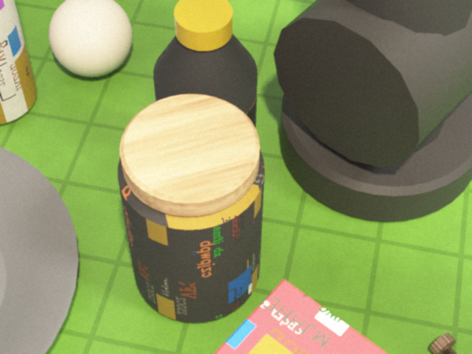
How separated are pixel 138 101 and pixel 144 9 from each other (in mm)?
91

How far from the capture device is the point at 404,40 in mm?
460

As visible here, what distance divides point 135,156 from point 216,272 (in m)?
0.079

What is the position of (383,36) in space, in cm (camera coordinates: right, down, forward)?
(7.5, -7.2, 45.6)

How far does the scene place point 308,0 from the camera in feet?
2.223

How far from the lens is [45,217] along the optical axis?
0.537m

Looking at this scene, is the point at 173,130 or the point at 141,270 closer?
the point at 173,130

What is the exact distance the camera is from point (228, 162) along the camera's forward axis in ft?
1.412

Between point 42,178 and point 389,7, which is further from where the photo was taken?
point 42,178

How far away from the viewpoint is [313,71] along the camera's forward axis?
1.642 feet

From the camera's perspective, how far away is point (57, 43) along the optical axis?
595 mm

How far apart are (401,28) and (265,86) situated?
0.176m

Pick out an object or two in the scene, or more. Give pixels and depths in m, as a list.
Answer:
- jar (192, 205): 0.420 m

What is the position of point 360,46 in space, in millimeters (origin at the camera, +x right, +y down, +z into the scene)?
(64, -67, 460)

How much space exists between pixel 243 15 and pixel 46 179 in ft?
0.687

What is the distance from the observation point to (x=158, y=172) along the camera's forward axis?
1.400 feet

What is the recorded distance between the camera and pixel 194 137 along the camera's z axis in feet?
1.443

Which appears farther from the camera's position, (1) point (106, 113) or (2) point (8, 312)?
(1) point (106, 113)
